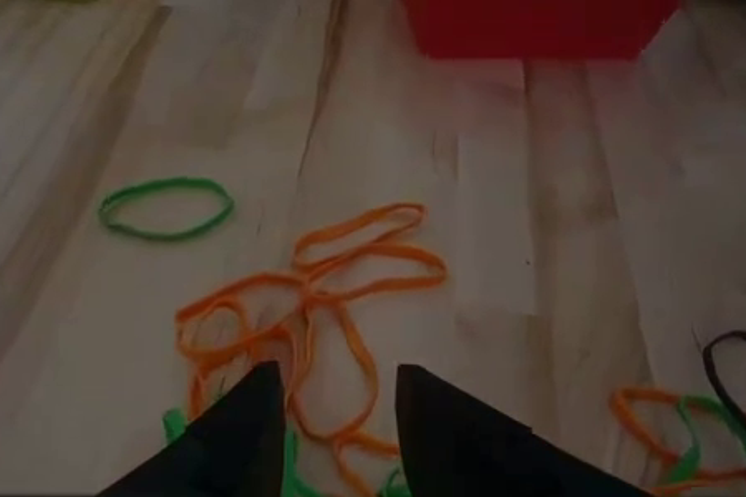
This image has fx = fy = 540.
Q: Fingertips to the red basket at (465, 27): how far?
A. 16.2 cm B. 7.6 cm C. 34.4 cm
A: C.
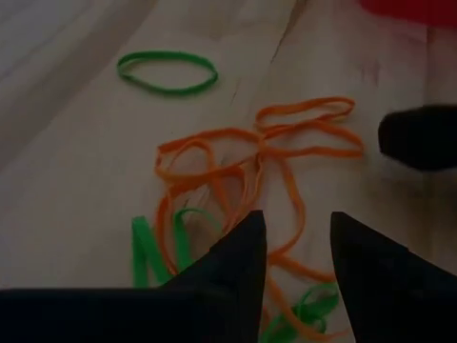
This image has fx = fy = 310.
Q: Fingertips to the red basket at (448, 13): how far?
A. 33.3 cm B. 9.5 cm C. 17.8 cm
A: A.
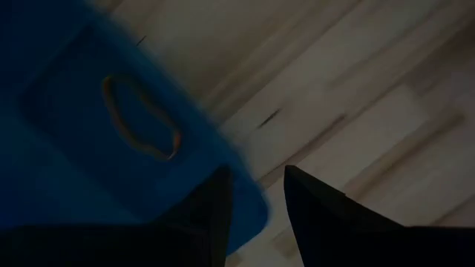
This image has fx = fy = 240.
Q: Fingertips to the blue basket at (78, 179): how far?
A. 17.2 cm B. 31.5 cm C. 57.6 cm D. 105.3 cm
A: A.
